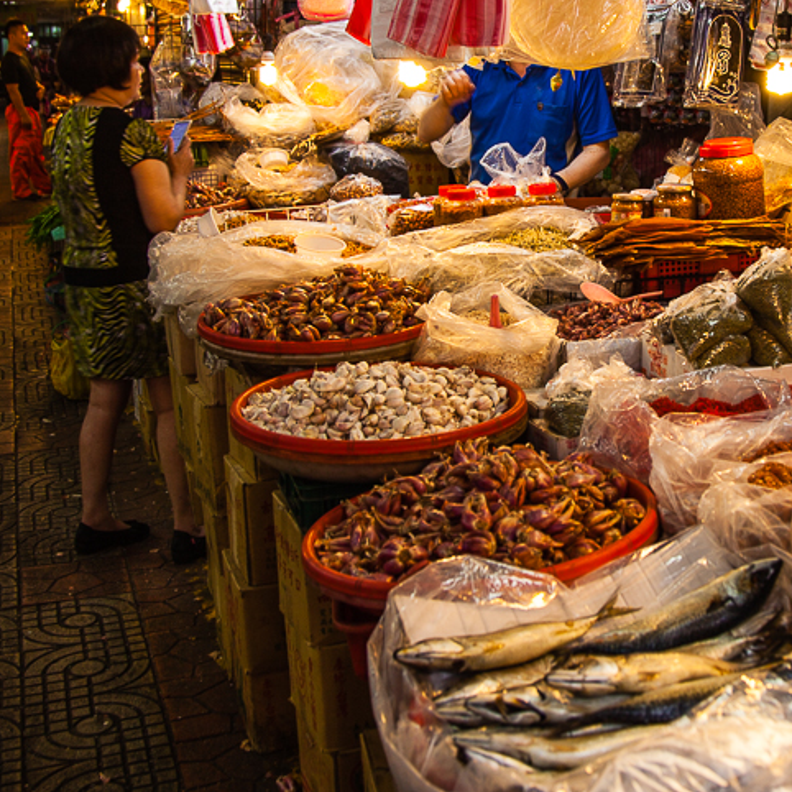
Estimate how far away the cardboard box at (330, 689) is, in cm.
240.6
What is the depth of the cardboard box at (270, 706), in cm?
314.5
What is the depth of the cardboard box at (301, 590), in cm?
252.1
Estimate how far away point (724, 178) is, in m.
3.961
